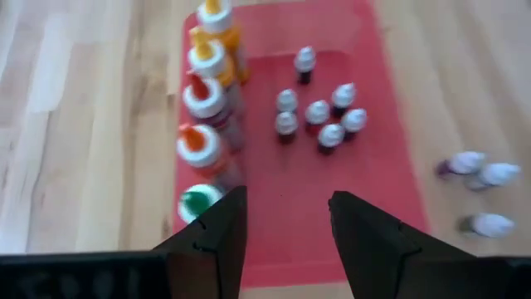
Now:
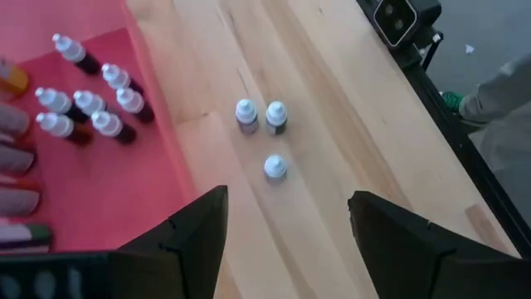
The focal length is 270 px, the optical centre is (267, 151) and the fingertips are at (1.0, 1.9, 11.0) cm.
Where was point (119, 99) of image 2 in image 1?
[352, 118]
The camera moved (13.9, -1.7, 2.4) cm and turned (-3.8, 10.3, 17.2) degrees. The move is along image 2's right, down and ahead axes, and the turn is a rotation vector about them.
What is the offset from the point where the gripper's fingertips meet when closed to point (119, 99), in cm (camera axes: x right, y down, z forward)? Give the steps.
Same point in image 1: (352, 118)
Lens distortion: small
Without the rotation = (352, 118) rotated by (3.8, -10.3, -17.2) degrees = (287, 85)
Parallax in x = 287 - 119 = 168 px
Pixels from centre = 287 - 267 = 20 px
Depth = (focal length * move right - pixels from centre * move ahead) / parallax = (270 * 13.9 - 20 * 2.4) / 168 = (3753 - 48) / 168 = 3705 / 168 = 22.1 cm
Right of the camera: about -12.3 cm
Down from the camera: about -4.3 cm
Offset = (right, down, depth) - fingertips = (-12.3, -4.3, 22.1) - (1.0, 1.9, 11.0) = (-13.3, -6.2, 11.1) cm
Between the fingers? no
